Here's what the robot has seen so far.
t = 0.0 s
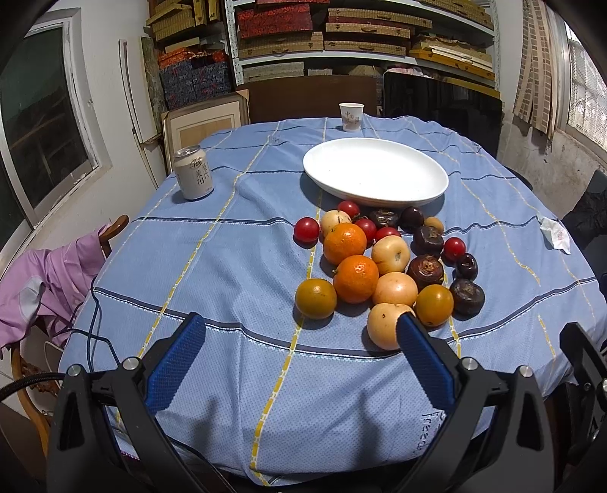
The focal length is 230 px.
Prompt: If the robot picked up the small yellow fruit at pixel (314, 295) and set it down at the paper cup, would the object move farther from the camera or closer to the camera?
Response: farther

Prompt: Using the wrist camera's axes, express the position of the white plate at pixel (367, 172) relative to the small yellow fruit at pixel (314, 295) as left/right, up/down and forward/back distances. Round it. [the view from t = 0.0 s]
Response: right: 11 centimeters, up: 18 centimeters, forward: 21 centimeters

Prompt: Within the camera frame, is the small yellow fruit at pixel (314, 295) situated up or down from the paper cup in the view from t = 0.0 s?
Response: down

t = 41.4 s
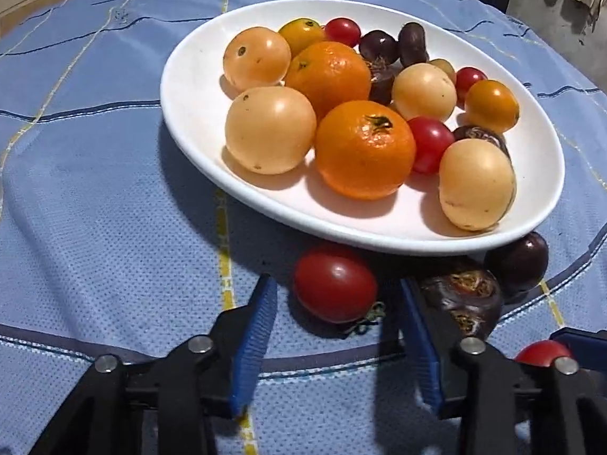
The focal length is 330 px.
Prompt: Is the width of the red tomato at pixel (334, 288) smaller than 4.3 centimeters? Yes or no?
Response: yes

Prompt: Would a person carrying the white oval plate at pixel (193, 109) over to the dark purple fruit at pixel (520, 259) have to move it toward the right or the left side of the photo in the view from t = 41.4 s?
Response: right

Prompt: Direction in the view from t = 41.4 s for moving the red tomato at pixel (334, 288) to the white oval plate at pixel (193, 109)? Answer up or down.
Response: up

